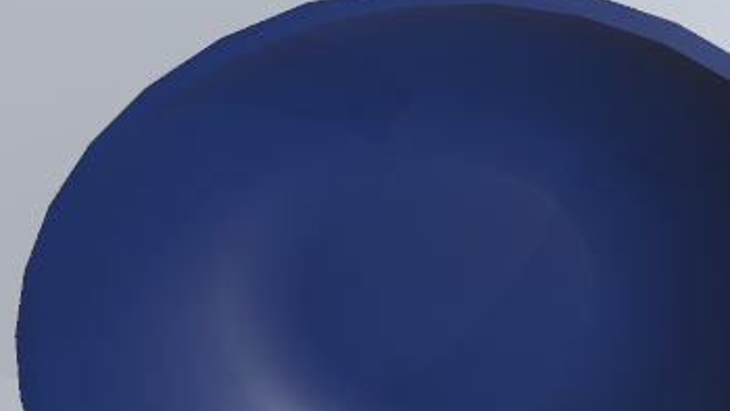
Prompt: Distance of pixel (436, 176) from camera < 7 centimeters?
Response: No

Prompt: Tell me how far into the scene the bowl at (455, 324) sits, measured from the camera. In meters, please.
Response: Around 0.19 meters

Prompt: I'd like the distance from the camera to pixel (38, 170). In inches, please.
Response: Around 7 inches

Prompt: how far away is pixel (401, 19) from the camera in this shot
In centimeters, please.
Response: Around 13 centimeters

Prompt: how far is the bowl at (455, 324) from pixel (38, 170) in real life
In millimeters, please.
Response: Around 85 millimeters

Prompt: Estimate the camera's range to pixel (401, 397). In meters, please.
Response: Around 0.20 meters

